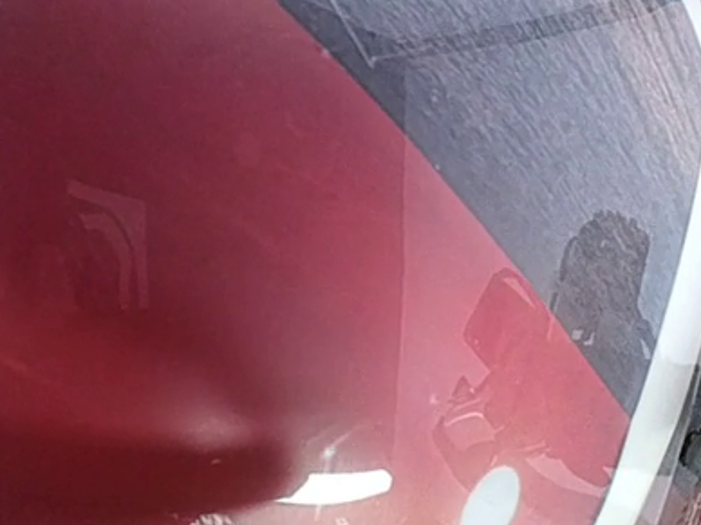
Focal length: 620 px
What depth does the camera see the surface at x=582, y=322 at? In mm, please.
169 mm

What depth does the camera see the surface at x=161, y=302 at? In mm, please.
89 mm

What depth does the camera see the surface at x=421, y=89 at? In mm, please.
118 mm

